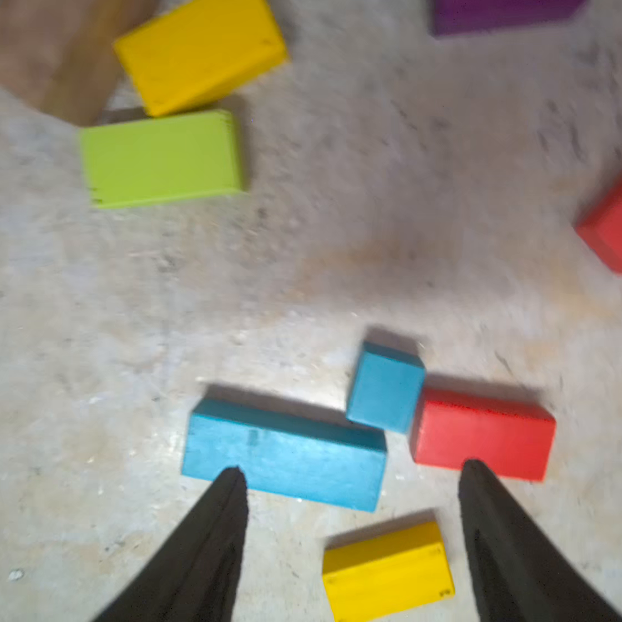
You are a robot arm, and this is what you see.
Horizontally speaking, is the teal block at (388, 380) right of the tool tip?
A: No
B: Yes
B
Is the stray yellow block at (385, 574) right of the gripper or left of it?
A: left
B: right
B
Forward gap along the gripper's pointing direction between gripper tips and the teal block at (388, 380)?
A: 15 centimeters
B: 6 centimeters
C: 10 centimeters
B
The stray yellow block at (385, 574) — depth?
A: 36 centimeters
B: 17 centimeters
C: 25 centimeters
B
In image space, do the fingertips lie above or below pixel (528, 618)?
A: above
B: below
A
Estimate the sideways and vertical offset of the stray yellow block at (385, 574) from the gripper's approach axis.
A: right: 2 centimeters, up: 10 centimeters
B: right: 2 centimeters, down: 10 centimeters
B
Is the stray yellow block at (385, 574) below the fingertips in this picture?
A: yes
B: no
A
